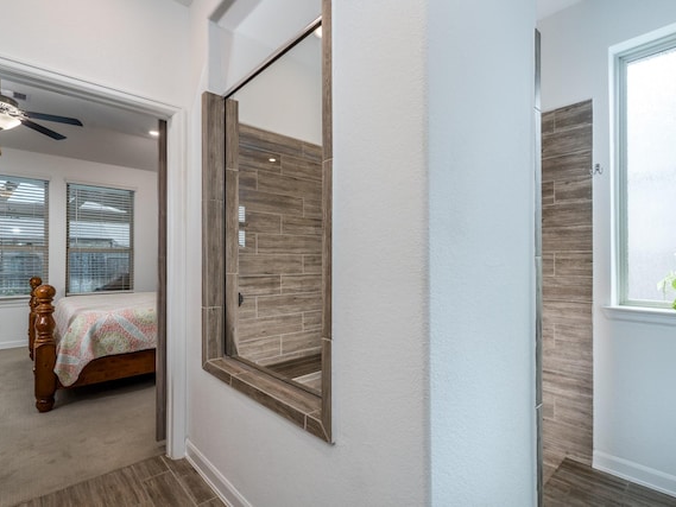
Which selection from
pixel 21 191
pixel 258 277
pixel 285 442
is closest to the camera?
pixel 285 442

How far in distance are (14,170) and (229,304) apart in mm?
5049

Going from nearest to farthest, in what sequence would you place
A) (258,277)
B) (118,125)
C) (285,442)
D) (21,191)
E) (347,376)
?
(347,376) → (285,442) → (258,277) → (118,125) → (21,191)

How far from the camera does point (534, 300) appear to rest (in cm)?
120

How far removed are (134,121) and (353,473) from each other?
4052mm

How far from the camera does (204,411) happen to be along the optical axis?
194 centimetres

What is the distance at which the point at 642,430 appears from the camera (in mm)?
1827

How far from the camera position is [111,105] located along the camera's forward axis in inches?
77.9

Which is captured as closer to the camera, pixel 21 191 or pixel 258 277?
pixel 258 277

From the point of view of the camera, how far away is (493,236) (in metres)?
1.03

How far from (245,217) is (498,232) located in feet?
5.89

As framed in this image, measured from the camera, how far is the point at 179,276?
214 centimetres

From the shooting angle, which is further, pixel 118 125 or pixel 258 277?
pixel 118 125

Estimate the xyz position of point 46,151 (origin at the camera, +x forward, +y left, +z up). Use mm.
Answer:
(5049, 4031, 1421)

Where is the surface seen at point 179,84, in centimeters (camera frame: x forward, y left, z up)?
(212, 93, 100)

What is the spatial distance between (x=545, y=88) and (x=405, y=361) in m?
2.20

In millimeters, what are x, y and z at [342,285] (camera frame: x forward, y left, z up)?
(1063, -16, -97)

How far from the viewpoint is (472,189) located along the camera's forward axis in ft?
3.14

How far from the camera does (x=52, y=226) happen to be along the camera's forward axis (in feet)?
17.2

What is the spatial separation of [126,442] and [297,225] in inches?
72.5

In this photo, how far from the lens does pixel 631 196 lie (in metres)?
1.98

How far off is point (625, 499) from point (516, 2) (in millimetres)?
2332
